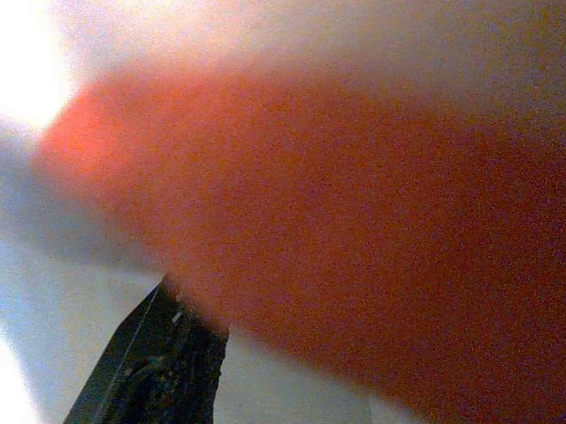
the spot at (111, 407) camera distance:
2.4 in
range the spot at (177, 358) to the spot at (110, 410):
0.5 in
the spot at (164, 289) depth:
3.1 in
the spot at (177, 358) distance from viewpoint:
2.6 in
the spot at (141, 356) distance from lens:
2.5 in
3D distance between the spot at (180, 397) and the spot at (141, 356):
0.4 in
